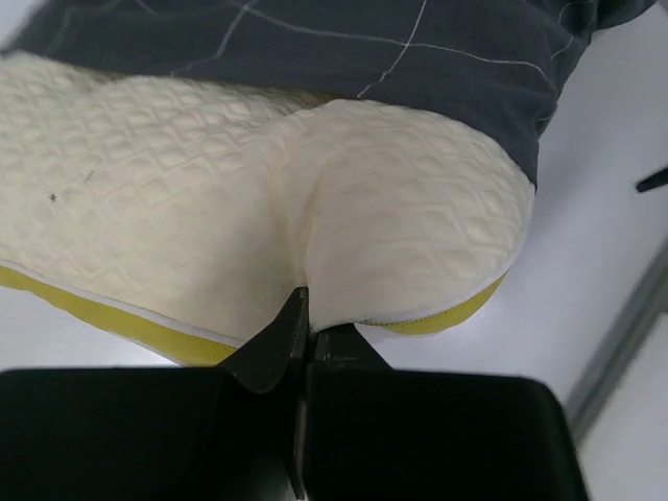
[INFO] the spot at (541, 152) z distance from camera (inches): 18.0
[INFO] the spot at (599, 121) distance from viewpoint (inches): 19.1
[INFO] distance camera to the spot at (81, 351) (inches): 12.9
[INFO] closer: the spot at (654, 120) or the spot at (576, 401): spot at (576, 401)
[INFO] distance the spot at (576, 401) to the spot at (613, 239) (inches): 7.6
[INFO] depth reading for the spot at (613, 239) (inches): 18.6
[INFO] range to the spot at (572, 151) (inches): 18.5
